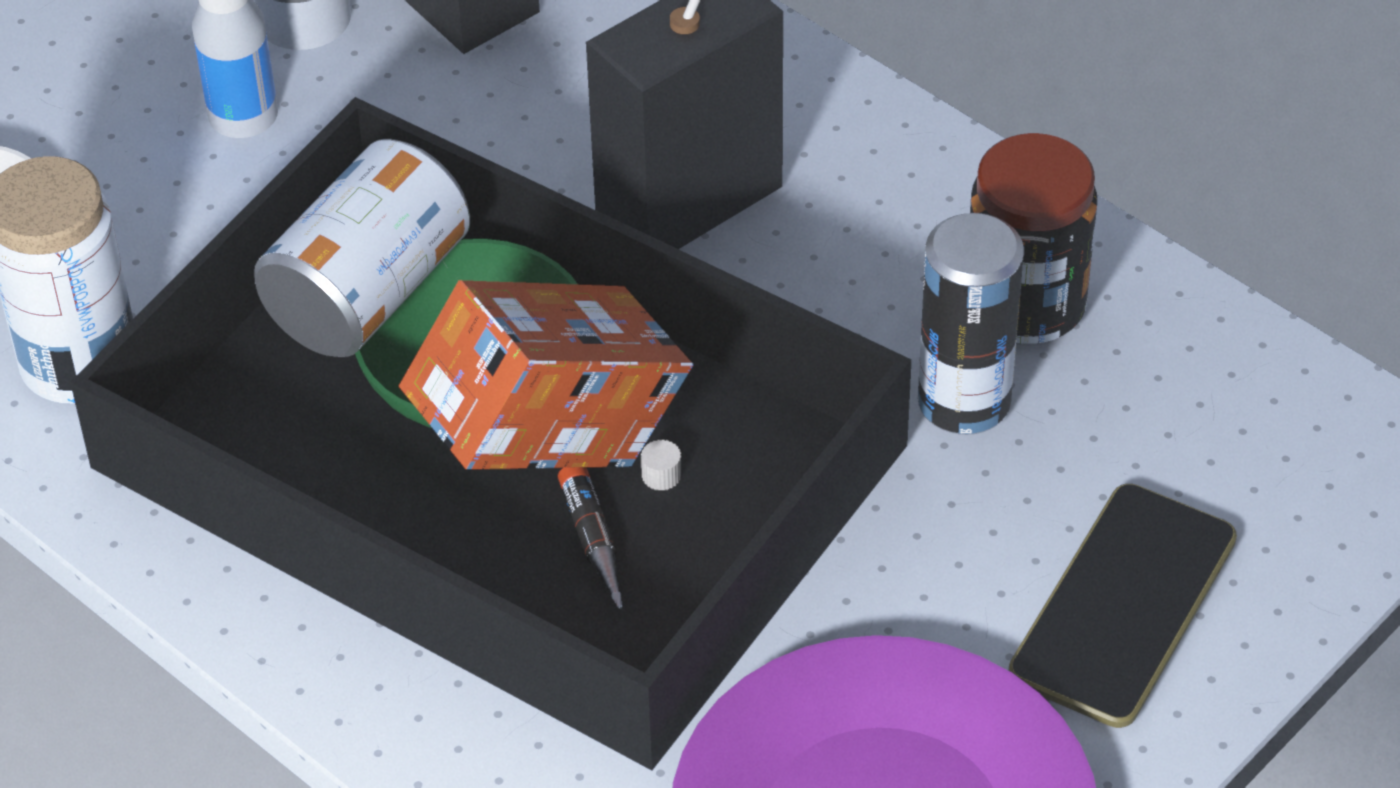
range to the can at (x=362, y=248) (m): 1.88
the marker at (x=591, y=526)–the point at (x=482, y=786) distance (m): 0.17
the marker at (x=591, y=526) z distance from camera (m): 1.88
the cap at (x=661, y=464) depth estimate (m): 1.90
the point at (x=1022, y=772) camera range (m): 1.78
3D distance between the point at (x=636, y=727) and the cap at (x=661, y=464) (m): 0.19
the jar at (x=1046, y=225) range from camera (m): 1.90
